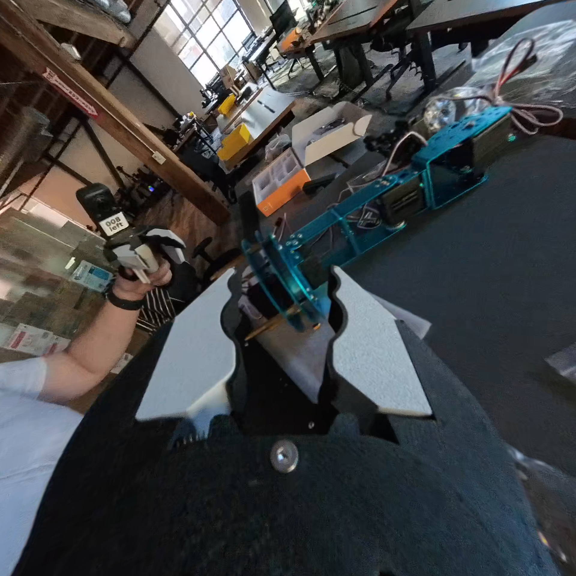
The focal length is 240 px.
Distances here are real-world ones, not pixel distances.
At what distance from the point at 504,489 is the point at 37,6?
17.038ft

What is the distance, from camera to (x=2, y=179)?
4.46 metres

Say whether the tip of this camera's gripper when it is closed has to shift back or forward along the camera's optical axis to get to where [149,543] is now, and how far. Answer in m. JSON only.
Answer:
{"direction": "back", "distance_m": 0.114}

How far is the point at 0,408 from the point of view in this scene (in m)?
0.33

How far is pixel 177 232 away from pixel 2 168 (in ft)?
10.46

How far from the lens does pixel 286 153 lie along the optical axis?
1363mm

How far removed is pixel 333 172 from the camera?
1024 millimetres

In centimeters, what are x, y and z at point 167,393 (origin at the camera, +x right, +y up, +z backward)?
(-3.3, -2.9, -6.7)

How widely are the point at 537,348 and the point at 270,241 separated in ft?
0.70

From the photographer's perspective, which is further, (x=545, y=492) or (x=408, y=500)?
(x=545, y=492)

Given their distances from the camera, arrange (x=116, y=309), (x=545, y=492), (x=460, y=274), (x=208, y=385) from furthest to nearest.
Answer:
(x=116, y=309)
(x=460, y=274)
(x=545, y=492)
(x=208, y=385)

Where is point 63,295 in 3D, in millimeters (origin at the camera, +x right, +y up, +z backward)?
(-2345, -74, -2523)

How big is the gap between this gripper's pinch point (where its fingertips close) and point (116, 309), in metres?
0.47

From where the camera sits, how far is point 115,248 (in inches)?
15.51

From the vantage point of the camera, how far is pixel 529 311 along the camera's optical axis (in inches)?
7.03

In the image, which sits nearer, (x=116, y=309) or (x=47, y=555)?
(x=47, y=555)

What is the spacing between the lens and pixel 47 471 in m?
0.29

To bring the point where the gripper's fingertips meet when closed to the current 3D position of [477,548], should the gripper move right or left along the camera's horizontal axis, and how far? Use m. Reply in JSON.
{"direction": "right", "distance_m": 0.032}

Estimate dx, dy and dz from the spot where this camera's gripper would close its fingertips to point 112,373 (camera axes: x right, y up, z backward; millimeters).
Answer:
(-1360, -678, -1717)

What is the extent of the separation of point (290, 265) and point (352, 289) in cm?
11.4

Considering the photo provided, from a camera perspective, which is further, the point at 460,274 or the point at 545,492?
the point at 460,274

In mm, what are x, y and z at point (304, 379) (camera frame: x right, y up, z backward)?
(18, -98, -261)

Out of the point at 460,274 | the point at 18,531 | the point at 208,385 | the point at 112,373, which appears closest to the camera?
the point at 208,385

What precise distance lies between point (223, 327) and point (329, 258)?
0.739ft

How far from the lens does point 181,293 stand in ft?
5.45

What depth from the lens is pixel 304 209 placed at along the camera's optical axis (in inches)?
17.04

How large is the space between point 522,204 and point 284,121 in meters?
2.26
